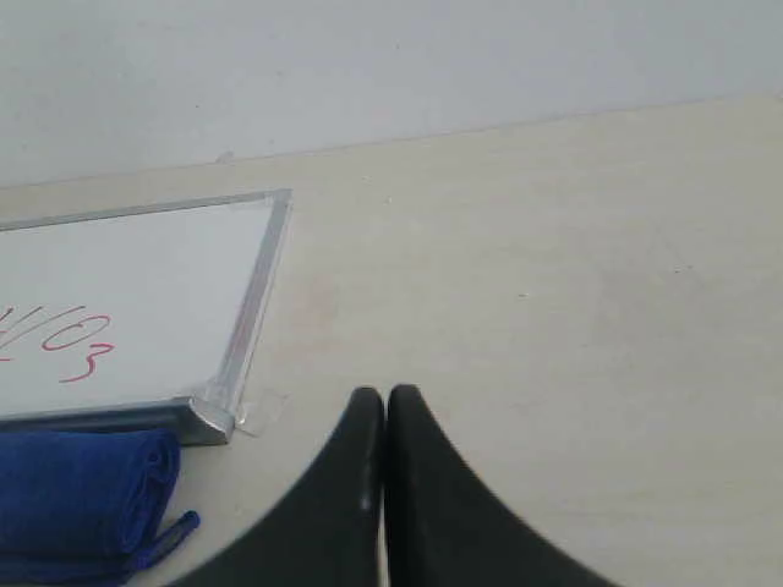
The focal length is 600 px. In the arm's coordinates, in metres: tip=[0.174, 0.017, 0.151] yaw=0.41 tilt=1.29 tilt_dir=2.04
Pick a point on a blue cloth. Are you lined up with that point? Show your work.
Blue cloth: at (80, 502)
Going straight down, the gripper lands: below the picture
Gap right in the picture ≈ -0.168 m
Gap up in the picture ≈ 0.087 m
Picture right, in the arm's axes = (cos(yaw), sin(yaw)) = (cos(0.41), sin(0.41)) = (0.917, 0.399)
Picture up, in the arm's axes = (-sin(yaw), cos(yaw)) = (-0.399, 0.917)
Move = gap right * picture right + gap up * picture up = -0.168 * (0.917, 0.399) + 0.087 * (-0.399, 0.917) = (-0.189, 0.013) m
New position = tip + move = (0.174, 0.017) + (-0.189, 0.013) = (-0.015, 0.030) m
Distance to move = sqrt((-0.189)^2 + 0.013^2) = 0.189 m
Lined up (within 0.02 m)? 0.189 >= 0.02, so no
